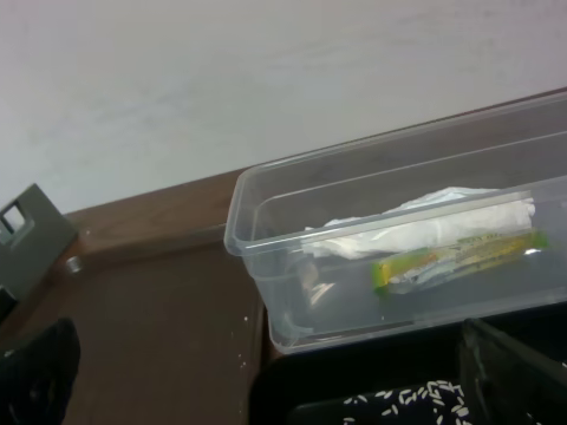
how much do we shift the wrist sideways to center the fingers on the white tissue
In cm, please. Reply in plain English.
14.9 cm right, roughly.
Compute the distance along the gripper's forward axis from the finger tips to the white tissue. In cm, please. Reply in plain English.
Approximately 20.5 cm.
